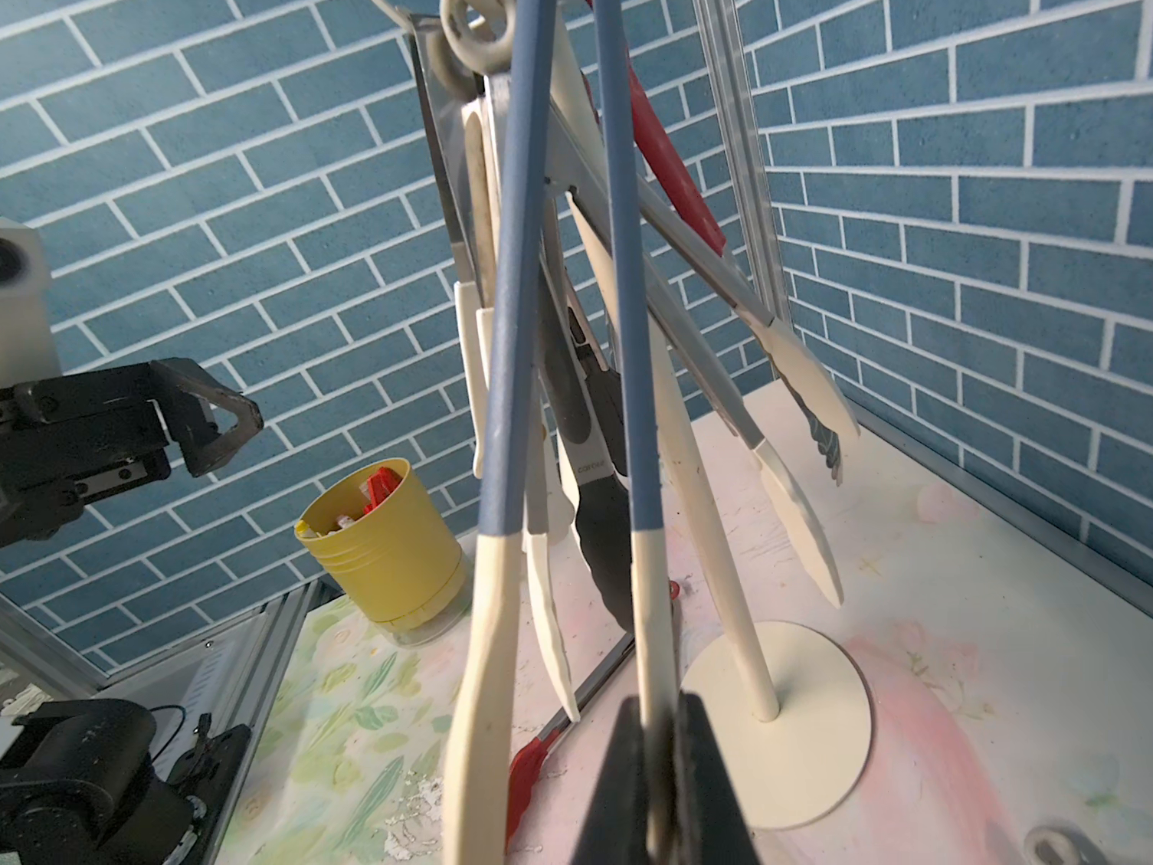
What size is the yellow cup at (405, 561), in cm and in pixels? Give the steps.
True span ≈ 17.4 cm
Edge pixels: (338, 483), (445, 608)
Span in the image = √((445 − 338)² + (608 − 483)²) = 165 px
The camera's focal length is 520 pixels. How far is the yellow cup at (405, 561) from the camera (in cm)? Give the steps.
Distance = focal length × true span / span in the image = 520 × 17.4 / 165 = 54.8 cm
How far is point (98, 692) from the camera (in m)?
0.674
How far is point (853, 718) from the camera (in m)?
0.356
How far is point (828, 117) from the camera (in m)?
0.511
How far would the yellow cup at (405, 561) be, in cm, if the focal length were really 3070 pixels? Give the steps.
Distance = focal length × true span / span in the image = 3070 × 17.4 / 165 = 323.7 cm
